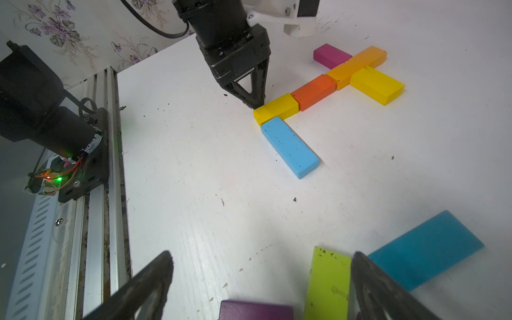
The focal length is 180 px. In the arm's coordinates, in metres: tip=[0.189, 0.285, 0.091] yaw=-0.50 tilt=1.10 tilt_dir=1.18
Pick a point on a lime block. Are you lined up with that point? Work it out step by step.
Lime block: pixel (328, 279)
Spot straight below the gripper: (277, 276)
Gap right in the image ≈ 0.042 m
Gap up in the image ≈ -0.003 m
Image right, in the arm's axes = (cos(yaw), sin(yaw)) = (cos(-0.50), sin(-0.50)) = (0.878, -0.479)
Image up, in the arm's axes = (-sin(yaw), cos(yaw)) = (0.479, 0.878)
Move = gap right · image right + gap up · image up = 0.042 · (0.878, -0.479) + (-0.003) · (0.479, 0.878) = (0.035, -0.023) m
Target = tip + move = (0.189, 0.285) + (0.035, -0.023) = (0.224, 0.262) m
Distance to move = √(0.035² + (-0.023)²) = 0.042 m
Lined up (within 0.02 m)? 0.042 ≥ 0.02, so no
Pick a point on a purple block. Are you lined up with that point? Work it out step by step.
Purple block: pixel (256, 310)
Spot straight below the gripper: (277, 276)
Gap right in the image ≈ -0.017 m
Gap up in the image ≈ -0.023 m
Image right, in the arm's axes = (cos(yaw), sin(yaw)) = (cos(-0.50), sin(-0.50)) = (0.878, -0.479)
Image up, in the arm's axes = (-sin(yaw), cos(yaw)) = (0.479, 0.878)
Move = gap right · image right + gap up · image up = -0.017 · (0.878, -0.479) + (-0.023) · (0.479, 0.878) = (-0.026, -0.012) m
Target = tip + move = (0.189, 0.285) + (-0.026, -0.012) = (0.163, 0.273) m
Distance to move = √((-0.026)² + (-0.012)²) = 0.029 m
Lined up (within 0.02 m)? 0.029 ≥ 0.02, so no
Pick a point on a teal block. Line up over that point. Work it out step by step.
Teal block: pixel (426, 249)
Spot straight below the gripper: (277, 276)
Gap right in the image ≈ 0.119 m
Gap up in the image ≈ 0.015 m
Image right, in the arm's axes = (cos(yaw), sin(yaw)) = (cos(-0.50), sin(-0.50)) = (0.878, -0.479)
Image up, in the arm's axes = (-sin(yaw), cos(yaw)) = (0.479, 0.878)
Move = gap right · image right + gap up · image up = 0.119 · (0.878, -0.479) + 0.015 · (0.479, 0.878) = (0.112, -0.044) m
Target = tip + move = (0.189, 0.285) + (0.112, -0.044) = (0.301, 0.241) m
Distance to move = √(0.112² + (-0.044)²) = 0.120 m
Lined up already (within 0.02 m)? 0.120 ≥ 0.02, so no
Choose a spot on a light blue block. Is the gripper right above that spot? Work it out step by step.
Light blue block: pixel (289, 146)
Spot straight below the gripper: (277, 276)
Gap right in the image ≈ 0.024 m
Gap up in the image ≈ 0.123 m
Image right, in the arm's axes = (cos(yaw), sin(yaw)) = (cos(-0.50), sin(-0.50)) = (0.878, -0.479)
Image up, in the arm's axes = (-sin(yaw), cos(yaw)) = (0.479, 0.878)
Move = gap right · image right + gap up · image up = 0.024 · (0.878, -0.479) + 0.123 · (0.479, 0.878) = (0.080, 0.096) m
Target = tip + move = (0.189, 0.285) + (0.080, 0.096) = (0.269, 0.381) m
Distance to move = √(0.080² + 0.096²) = 0.125 m
Lined up (within 0.02 m)? 0.125 ≥ 0.02, so no
